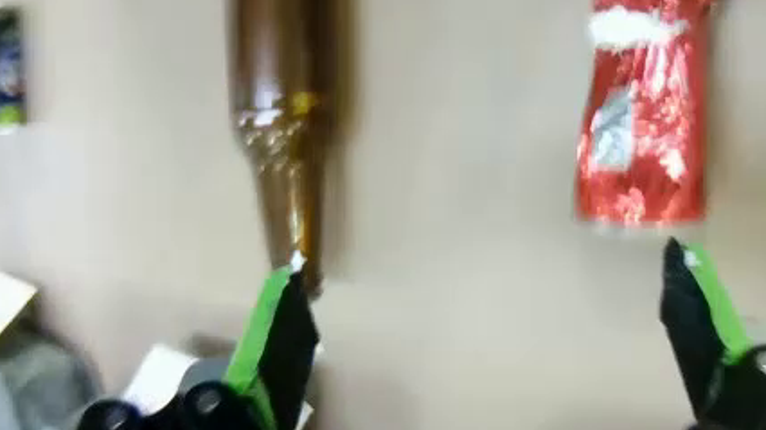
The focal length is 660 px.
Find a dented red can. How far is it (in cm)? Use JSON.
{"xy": [648, 44], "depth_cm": 21.5}
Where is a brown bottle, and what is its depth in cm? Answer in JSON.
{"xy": [283, 60], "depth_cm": 29.5}
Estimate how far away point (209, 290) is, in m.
0.396
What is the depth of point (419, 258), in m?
0.316
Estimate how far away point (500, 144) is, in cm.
29.2
